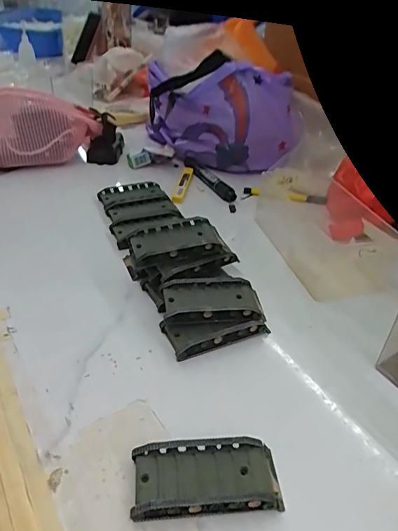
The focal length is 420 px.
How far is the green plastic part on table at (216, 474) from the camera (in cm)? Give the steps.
Endpoints: (135, 482), (276, 472)
Actual span ≈ 9.4 cm
Span in the image = √((276 - 135)² + (482 - 472)²) = 141 px
Depth = focal length × actual span / span in the image = 420 × 9.4 / 141 = 28.0 cm
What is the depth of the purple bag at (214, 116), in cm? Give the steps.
Endpoints: (146, 125), (301, 125)
Actual span ≈ 24.8 cm
Span in the image = 301 - 146 = 155 px
Depth = focal length × actual span / span in the image = 420 × 24.8 / 155 = 67.2 cm
